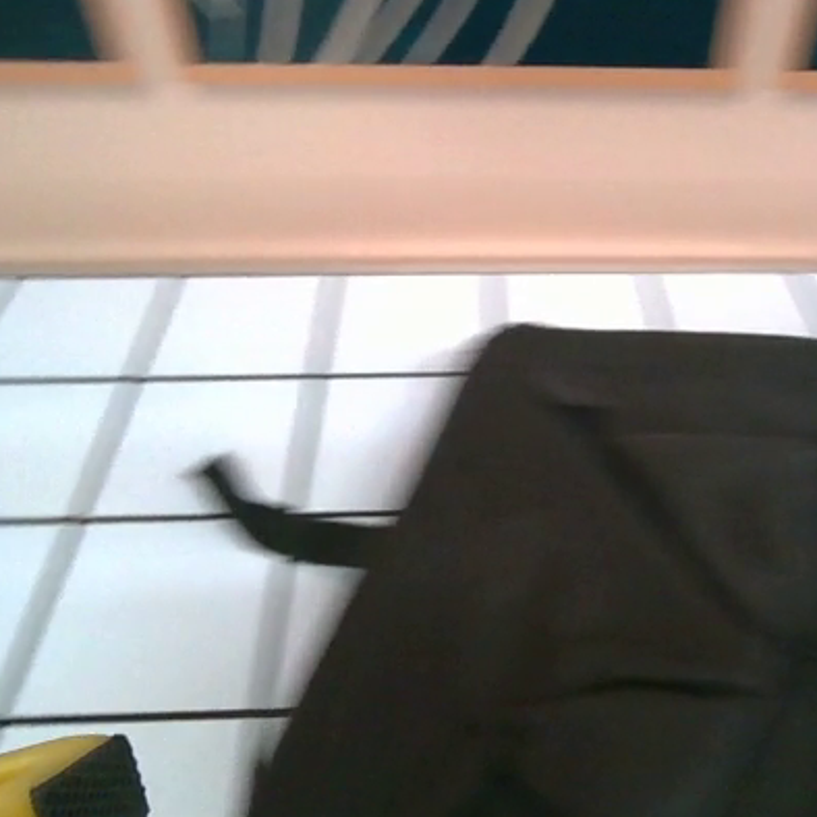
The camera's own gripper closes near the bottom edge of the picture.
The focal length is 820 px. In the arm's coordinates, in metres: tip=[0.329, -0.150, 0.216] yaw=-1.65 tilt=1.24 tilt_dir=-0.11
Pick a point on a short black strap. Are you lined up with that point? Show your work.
Short black strap: at (280, 525)
Going straight down, the gripper lands: below the picture
Gap right in the picture ≈ -0.101 m
Gap up in the picture ≈ 0.207 m
Picture right, in the arm's axes = (cos(yaw), sin(yaw)) = (cos(-1.65), sin(-1.65)) = (-0.079, -0.997)
Picture up, in the arm's axes = (-sin(yaw), cos(yaw)) = (0.997, -0.079)
Move = gap right × picture right + gap up × picture up = -0.101 × (-0.079, -0.997) + 0.207 × (0.997, -0.079) = (0.214, 0.084) m
Target = tip + move = (0.329, -0.150) + (0.214, 0.084) = (0.543, -0.066) m
Distance to move = √(0.214² + 0.084²) = 0.230 m
Lined up (within 0.02 m)? 0.230 ≥ 0.02, so no
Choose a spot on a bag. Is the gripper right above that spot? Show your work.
Bag: at (695, 662)
Going straight down, the gripper lands: below the picture
Gap right in the picture ≈ 0.057 m
Gap up in the picture ≈ 0.092 m
Picture right, in the arm's axes = (cos(yaw), sin(yaw)) = (cos(-1.65), sin(-1.65)) = (-0.079, -0.997)
Picture up, in the arm's axes = (-sin(yaw), cos(yaw)) = (0.997, -0.079)
Move = gap right × picture right + gap up × picture up = 0.057 × (-0.079, -0.997) + 0.092 × (0.997, -0.079) = (0.087, -0.064) m
Target = tip + move = (0.329, -0.150) + (0.087, -0.064) = (0.416, -0.214) m
Distance to move = √(0.087² + (-0.064)²) = 0.108 m
Lined up (within 0.02 m)? 0.108 ≥ 0.02, so no
